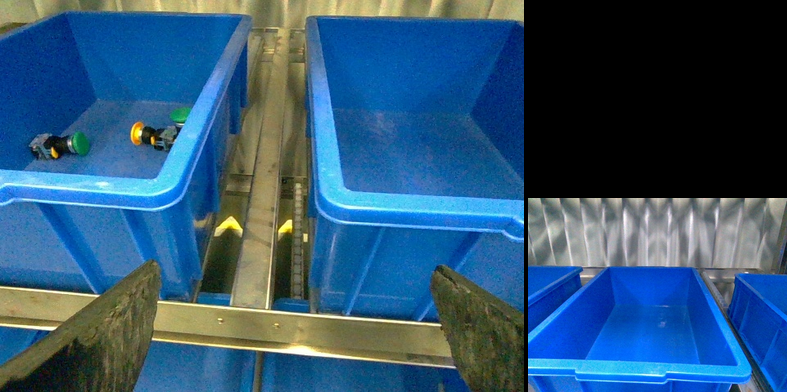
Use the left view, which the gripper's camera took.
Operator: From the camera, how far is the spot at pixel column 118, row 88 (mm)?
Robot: Maybe 656 millimeters.
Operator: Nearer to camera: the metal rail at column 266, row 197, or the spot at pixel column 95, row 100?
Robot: The metal rail at column 266, row 197.
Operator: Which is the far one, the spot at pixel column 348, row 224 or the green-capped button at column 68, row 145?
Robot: That's the green-capped button at column 68, row 145.
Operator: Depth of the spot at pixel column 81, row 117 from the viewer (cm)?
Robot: The spot at pixel column 81, row 117 sits about 62.2 centimeters away.
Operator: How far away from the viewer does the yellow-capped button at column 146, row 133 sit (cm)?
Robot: I'd say 53.0 centimeters.
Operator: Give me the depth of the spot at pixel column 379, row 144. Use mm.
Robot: Close to 573 millimeters.
